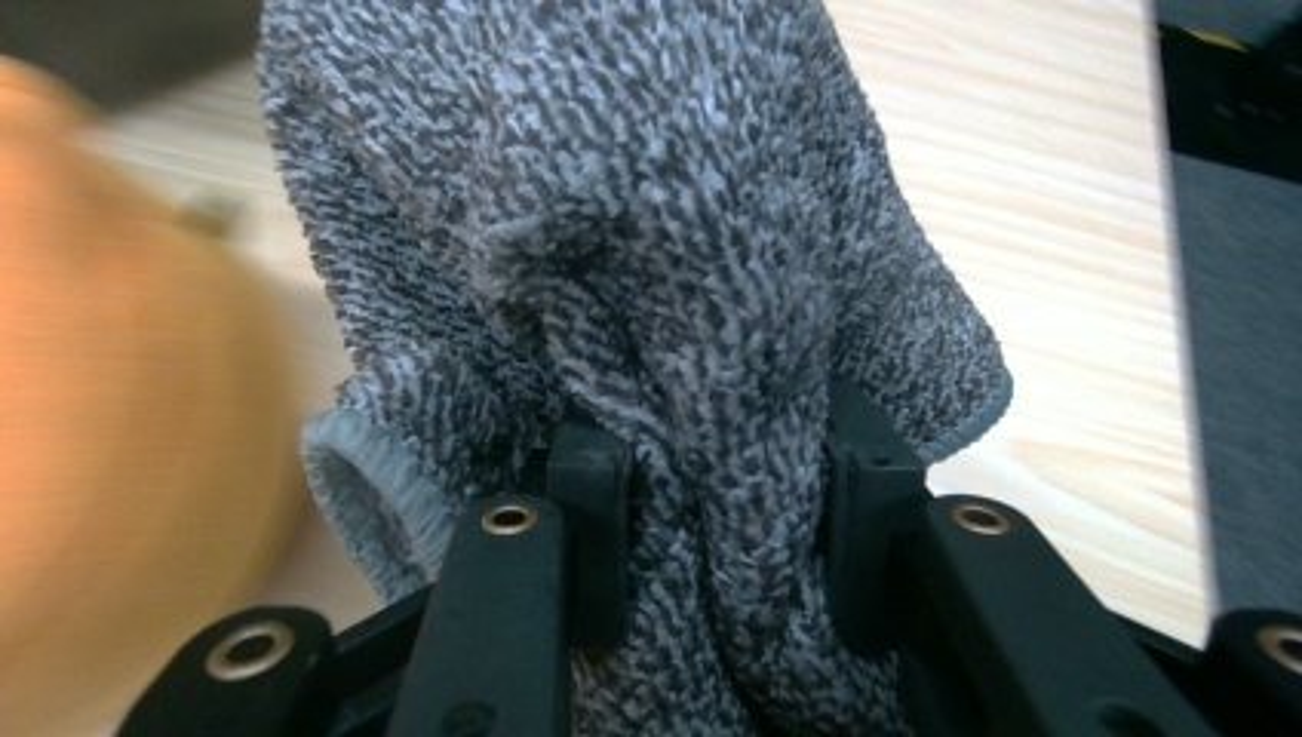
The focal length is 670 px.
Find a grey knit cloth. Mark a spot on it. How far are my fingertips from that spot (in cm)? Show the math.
Where the fingertips would meet: at (702, 419), depth ≈ 11.2 cm
Grey knit cloth: at (615, 237), depth ≈ 7.1 cm
Forward = object depth - fingertip depth = 7.1 - 11.2 = -4.1 cm
Right of the fingertips ≈ -1.2 cm
Down from the fingertips ≈ -2.2 cm
Distance = √(forward² + right² + down²) = √((-4.1)² + (-1.2)² + (-2.2)²) = 4.8 cm
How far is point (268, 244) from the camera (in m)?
0.21
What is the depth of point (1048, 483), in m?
0.20
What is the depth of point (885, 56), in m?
0.27
